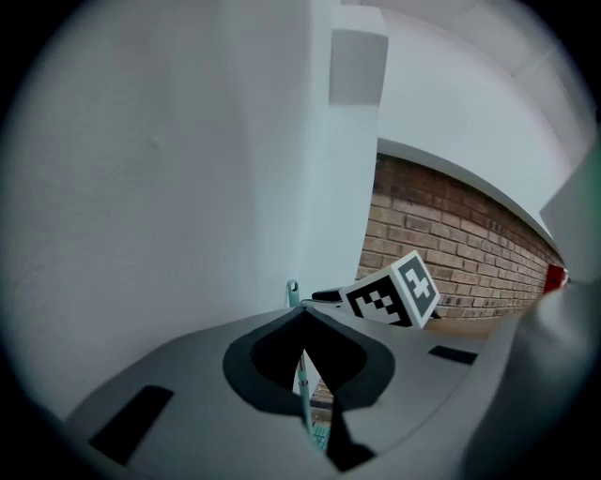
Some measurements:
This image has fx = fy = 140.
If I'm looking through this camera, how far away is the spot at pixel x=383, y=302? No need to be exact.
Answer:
11 cm
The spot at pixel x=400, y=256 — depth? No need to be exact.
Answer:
48 cm
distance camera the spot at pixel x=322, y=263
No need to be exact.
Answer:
34 cm
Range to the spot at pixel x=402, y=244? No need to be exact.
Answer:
47 cm
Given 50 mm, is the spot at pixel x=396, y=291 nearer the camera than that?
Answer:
no
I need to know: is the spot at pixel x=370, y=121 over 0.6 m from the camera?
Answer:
no
